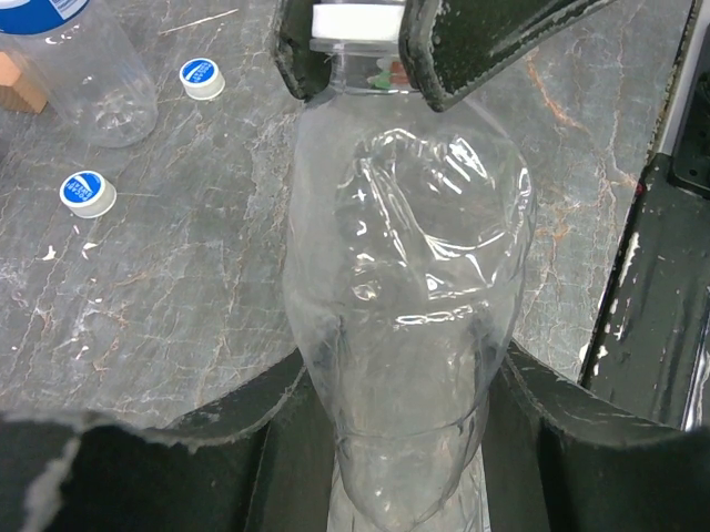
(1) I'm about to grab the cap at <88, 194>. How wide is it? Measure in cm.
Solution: Looks like 3.3cm.
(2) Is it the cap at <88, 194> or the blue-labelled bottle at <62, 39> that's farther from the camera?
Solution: I'd go with the cap.
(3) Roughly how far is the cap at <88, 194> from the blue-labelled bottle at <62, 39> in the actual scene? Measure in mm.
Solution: Roughly 96mm in a straight line.
